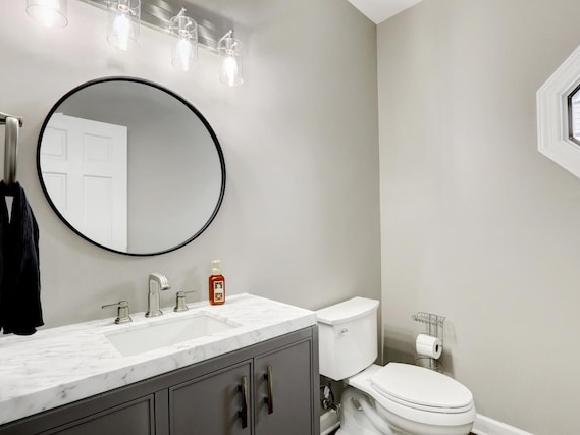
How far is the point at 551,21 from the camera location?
173 centimetres

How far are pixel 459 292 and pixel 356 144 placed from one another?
1.20 meters

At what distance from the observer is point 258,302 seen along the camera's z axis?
1526mm

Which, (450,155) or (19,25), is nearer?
(19,25)

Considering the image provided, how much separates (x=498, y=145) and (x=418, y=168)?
508mm

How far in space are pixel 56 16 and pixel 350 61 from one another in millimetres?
1719

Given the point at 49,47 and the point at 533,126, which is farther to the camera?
the point at 533,126

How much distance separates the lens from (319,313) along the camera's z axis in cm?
190

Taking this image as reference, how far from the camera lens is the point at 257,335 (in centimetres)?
114

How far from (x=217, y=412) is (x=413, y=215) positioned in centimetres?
182

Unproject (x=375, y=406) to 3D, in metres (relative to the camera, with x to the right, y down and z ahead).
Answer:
(0.47, 1.03, 1.79)

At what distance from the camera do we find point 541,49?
1.77 metres

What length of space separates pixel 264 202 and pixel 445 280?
133 centimetres

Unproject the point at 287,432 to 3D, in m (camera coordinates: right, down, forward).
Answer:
(-0.01, 0.80, 1.23)

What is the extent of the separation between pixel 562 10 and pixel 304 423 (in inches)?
93.3

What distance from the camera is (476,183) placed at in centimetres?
203

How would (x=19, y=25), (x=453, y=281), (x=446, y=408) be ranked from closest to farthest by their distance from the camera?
(x=19, y=25) → (x=446, y=408) → (x=453, y=281)

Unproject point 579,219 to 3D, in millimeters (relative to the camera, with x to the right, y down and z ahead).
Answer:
(1483, 11, 1656)

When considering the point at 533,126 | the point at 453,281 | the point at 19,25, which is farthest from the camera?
the point at 453,281

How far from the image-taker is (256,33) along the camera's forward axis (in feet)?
5.73

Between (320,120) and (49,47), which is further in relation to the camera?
(320,120)

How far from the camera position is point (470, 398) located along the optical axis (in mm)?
1540

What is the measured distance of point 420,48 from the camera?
227 cm
